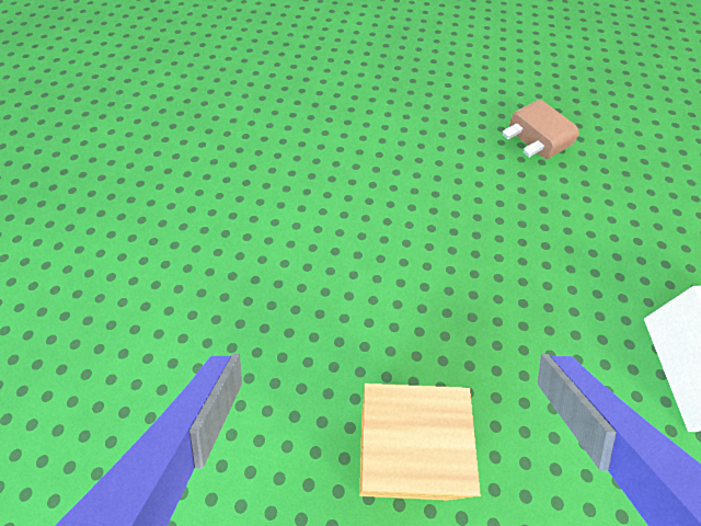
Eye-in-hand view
Report the depth value at the plug at pixel (541, 129). Give it in centimeters. Answer: approx. 31.6 cm
Compute the depth of the point at (307, 175) in camera coordinates. Give it in centimeters. Answer: approx. 31.9 cm
How far away does the point at (468, 29) sit from the point where this was shot in centimeters? Answer: approx. 41.2 cm
How far off is the block at pixel (417, 443) from whoever took this picture in centimeters? Answer: approx. 16.7 cm
How far off is the plug at pixel (541, 129) from the block at pixel (417, 443) in centimeters? Answer: approx. 25.2 cm
What distance separates the point at (562, 438) from the camera in centimeters? Answer: approx. 22.7 cm
Quick one: the point at (648, 228) or the point at (425, 32), which is farther out from the camera? Answer: the point at (425, 32)
Estimate how far from the lens the point at (542, 50) is. Give it in centimeters. Answer: approx. 39.5 cm
